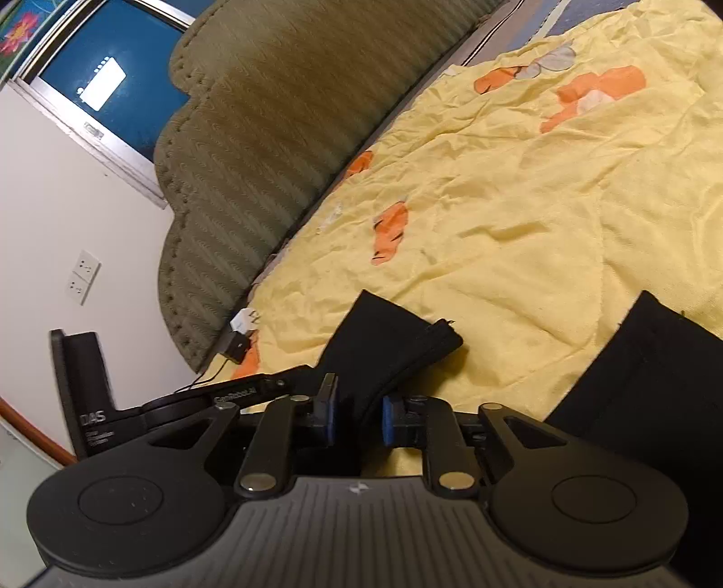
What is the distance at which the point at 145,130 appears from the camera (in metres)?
0.897

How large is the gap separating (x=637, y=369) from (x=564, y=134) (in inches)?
5.74

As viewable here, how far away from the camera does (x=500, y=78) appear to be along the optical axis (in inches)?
12.26

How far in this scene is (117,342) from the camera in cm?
89.3

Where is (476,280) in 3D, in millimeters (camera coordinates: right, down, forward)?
(55, -13, 156)

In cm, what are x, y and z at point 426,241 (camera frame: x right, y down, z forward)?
(4.1, -4.3, 21.4)

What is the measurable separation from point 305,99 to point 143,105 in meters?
0.628

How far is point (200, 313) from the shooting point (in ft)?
3.248

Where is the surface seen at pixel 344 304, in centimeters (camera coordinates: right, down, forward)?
(-1.4, -0.2, 26.0)

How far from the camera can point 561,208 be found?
12.7 centimetres

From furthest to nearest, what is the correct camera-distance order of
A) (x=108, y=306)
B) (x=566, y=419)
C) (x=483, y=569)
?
(x=108, y=306)
(x=566, y=419)
(x=483, y=569)

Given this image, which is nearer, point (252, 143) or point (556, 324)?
point (556, 324)

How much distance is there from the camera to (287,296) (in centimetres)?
42.8

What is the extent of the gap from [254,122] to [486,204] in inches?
37.54

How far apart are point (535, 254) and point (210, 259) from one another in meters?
1.014

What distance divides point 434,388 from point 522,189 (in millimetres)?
113

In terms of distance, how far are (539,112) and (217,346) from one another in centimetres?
99.2

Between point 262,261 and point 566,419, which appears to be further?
point 262,261

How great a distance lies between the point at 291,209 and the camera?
0.991 metres

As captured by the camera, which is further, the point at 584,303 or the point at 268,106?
the point at 268,106

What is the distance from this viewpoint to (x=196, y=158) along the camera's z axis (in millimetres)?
861

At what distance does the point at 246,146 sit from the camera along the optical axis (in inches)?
35.31

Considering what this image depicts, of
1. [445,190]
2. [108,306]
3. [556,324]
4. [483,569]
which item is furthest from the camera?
[108,306]
